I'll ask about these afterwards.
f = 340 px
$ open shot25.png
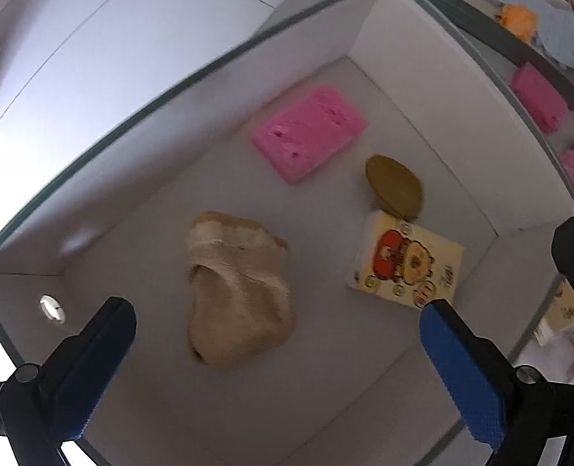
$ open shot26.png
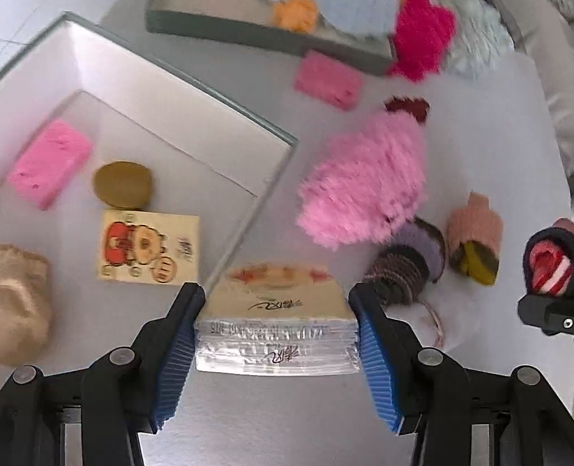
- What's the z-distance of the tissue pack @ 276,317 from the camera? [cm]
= 10.7
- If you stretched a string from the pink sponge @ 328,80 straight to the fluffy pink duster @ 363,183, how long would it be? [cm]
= 13.8
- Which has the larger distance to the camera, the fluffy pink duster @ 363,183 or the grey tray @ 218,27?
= grey tray
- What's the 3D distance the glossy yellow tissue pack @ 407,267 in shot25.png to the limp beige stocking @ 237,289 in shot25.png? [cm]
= 11.0
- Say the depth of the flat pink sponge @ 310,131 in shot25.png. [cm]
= 21.4
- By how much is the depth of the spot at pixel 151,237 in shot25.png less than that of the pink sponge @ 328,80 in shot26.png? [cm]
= 12.1
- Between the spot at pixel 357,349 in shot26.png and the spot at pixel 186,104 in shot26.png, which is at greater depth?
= spot at pixel 186,104 in shot26.png
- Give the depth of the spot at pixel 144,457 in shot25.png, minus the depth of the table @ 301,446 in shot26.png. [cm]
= -11.6
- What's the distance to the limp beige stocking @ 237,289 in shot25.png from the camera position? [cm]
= 16.5
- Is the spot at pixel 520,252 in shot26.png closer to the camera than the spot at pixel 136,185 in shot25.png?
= No.
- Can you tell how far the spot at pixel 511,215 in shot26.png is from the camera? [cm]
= 39.9
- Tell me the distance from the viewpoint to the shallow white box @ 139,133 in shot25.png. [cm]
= 13.3
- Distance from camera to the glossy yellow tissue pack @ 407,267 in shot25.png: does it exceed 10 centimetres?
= Yes.
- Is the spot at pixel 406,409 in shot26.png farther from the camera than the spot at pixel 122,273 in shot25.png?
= No.
